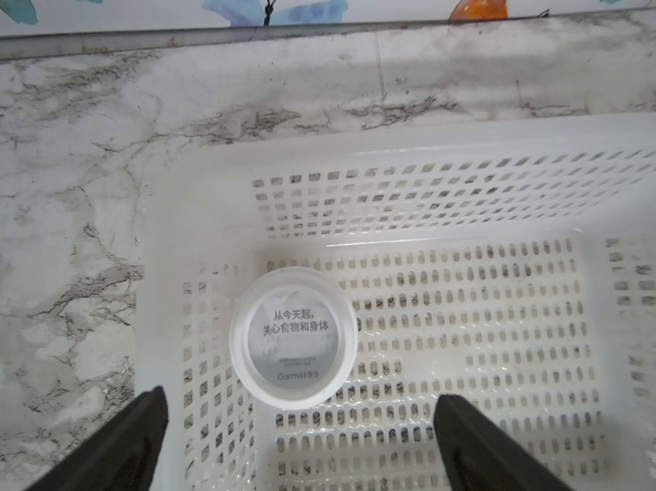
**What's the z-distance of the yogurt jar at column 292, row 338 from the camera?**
6.0 inches.

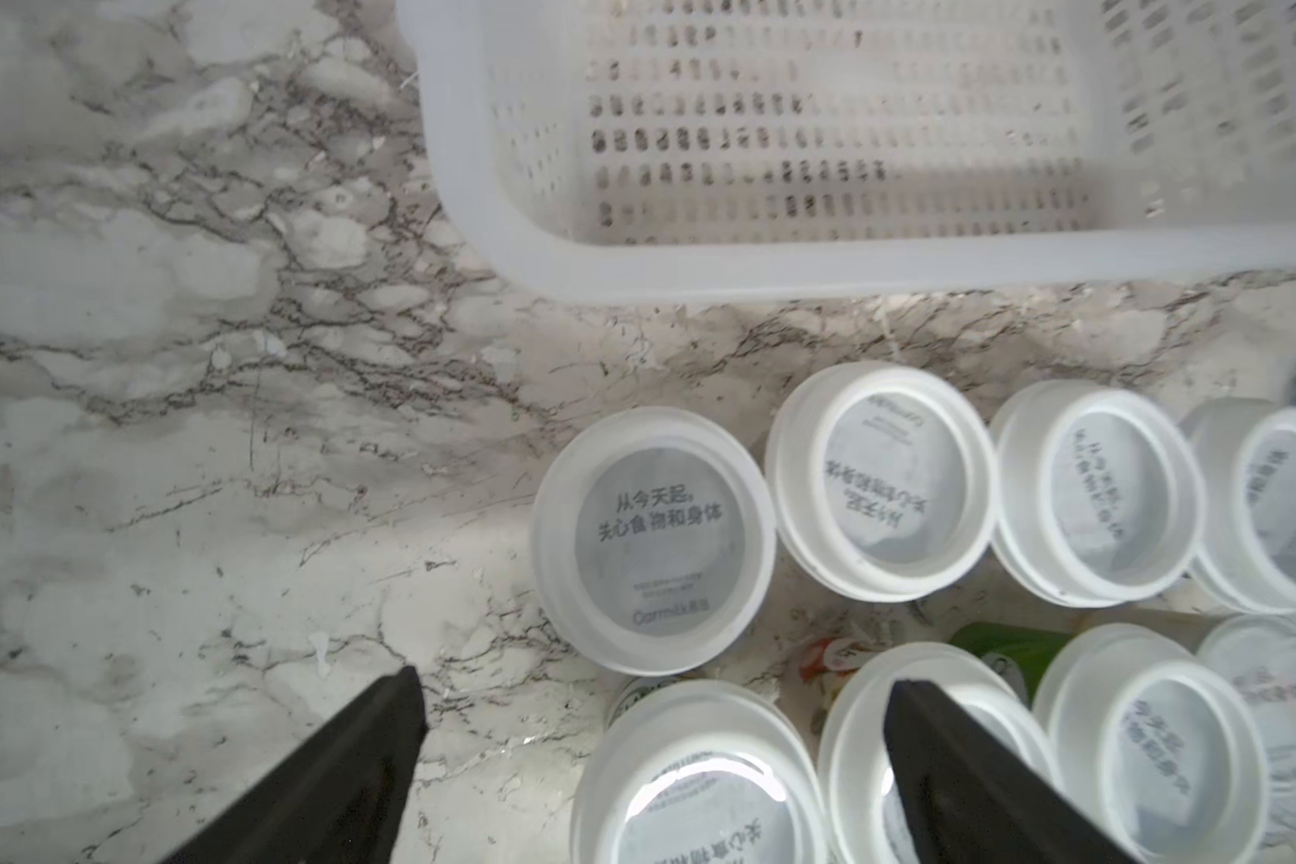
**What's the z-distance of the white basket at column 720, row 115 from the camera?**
9.6 inches.

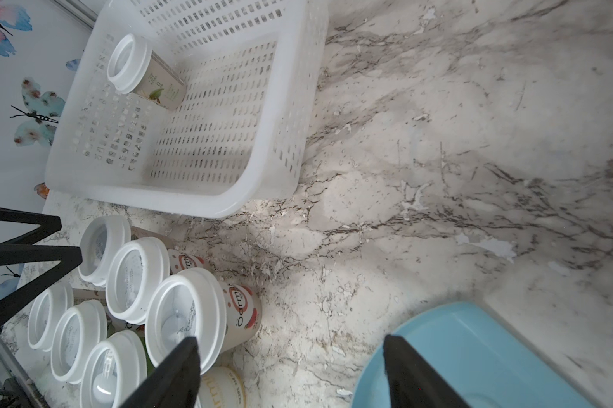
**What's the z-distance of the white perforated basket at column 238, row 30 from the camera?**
13.2 inches.

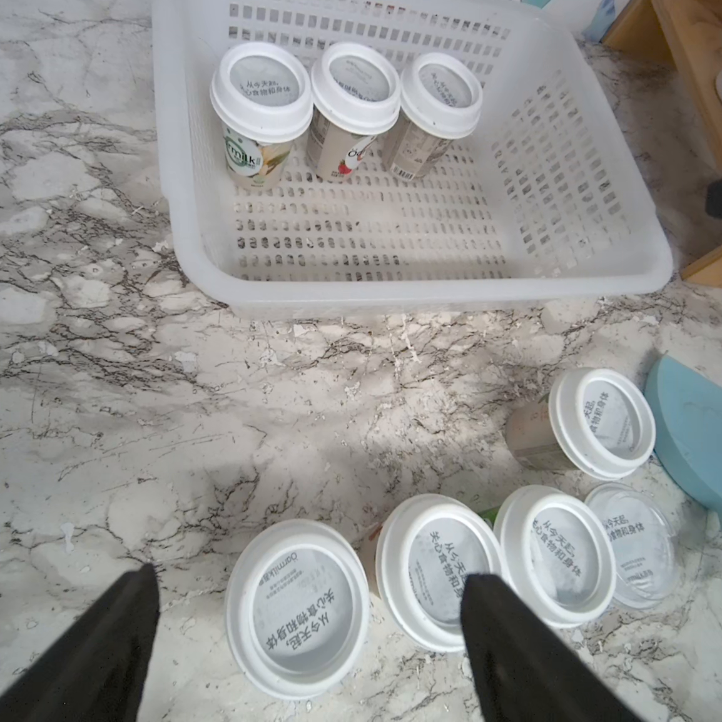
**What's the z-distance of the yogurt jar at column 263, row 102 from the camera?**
11.3 inches.

